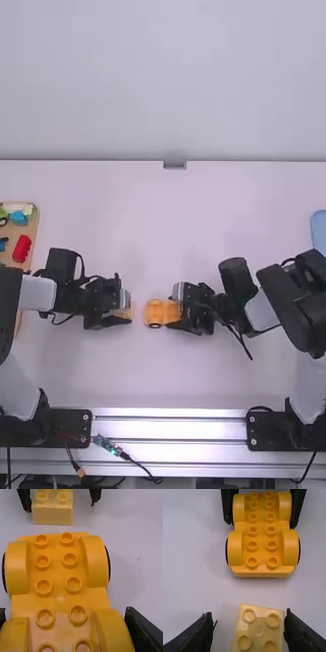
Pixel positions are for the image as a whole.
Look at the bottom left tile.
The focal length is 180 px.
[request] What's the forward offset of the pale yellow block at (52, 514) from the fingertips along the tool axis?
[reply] The pale yellow block at (52, 514) lies ahead of the gripper tips, along the gripper axis, by 7.5 cm.
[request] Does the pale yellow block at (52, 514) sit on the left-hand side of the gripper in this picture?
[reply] yes
